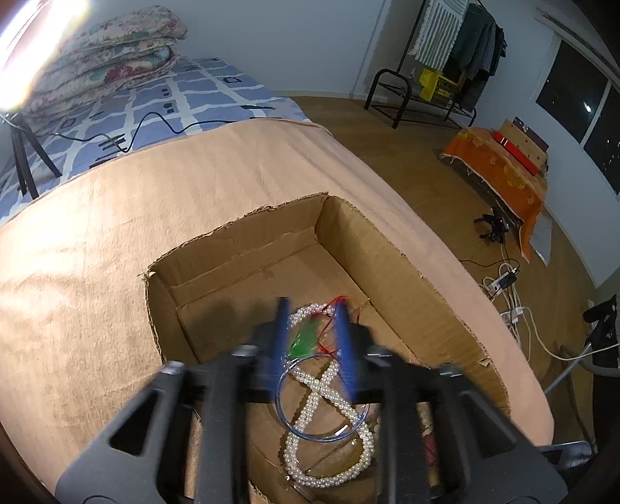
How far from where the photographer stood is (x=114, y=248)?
0.191 metres

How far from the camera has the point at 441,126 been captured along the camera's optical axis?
1905mm

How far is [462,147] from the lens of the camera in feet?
3.812

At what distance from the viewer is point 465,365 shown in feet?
0.498

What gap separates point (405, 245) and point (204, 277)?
23.1 cm

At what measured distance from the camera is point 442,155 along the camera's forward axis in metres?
1.304

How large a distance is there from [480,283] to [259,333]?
0.917 meters

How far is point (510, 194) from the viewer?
39.75 inches

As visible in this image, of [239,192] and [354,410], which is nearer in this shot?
[354,410]

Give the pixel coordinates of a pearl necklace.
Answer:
(317,387)

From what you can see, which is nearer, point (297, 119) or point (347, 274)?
point (347, 274)

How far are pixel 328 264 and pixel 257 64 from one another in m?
1.526

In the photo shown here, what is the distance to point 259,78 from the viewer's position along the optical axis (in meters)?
1.261

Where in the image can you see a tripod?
(23, 163)

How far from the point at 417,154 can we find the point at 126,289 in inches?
59.17

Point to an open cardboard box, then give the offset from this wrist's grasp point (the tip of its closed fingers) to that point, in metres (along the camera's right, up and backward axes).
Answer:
(388,264), offset (0.064, 0.019, -0.059)

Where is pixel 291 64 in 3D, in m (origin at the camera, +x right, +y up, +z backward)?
(-0.130, 1.218, -1.272)

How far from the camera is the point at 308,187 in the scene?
12.11 inches

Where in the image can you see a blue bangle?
[287, 403]

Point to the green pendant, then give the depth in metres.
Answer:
[304,341], 0.178 metres

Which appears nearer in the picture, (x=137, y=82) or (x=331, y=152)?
(x=331, y=152)

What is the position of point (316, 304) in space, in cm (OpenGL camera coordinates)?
(0.5, -4.9, -19.2)
